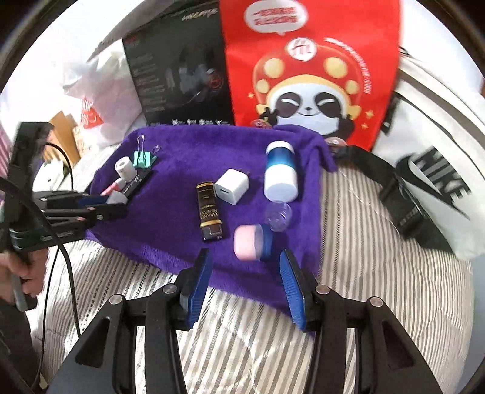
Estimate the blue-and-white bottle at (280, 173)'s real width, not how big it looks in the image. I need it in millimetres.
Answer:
Approx. 36 mm
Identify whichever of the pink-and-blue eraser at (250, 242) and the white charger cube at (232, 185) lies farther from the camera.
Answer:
The white charger cube
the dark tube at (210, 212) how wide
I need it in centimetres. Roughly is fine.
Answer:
Approx. 2 cm
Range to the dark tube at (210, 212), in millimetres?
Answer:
Approx. 198 mm
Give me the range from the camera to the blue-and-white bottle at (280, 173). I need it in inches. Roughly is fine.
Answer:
Approx. 8 in
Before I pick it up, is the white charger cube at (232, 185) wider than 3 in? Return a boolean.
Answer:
False
